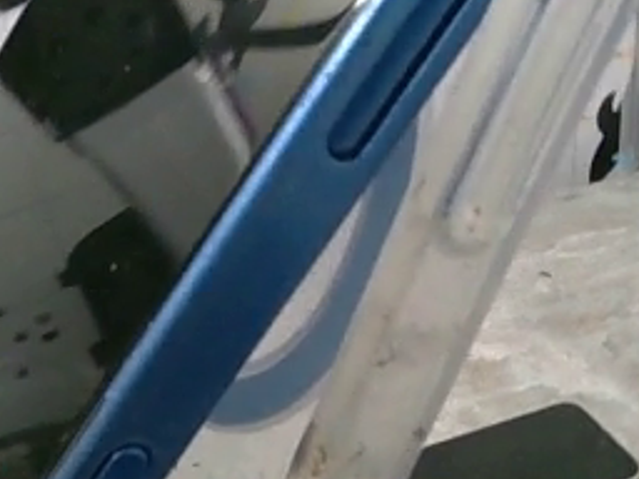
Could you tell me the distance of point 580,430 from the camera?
0.516 metres

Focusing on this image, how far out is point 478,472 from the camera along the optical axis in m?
0.496

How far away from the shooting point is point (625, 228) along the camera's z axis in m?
0.738

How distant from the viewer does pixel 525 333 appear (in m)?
0.623

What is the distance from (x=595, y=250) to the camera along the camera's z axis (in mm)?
710

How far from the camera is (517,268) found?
2.290 ft

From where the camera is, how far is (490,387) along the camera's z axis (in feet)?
1.884

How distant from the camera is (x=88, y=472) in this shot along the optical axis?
96 millimetres
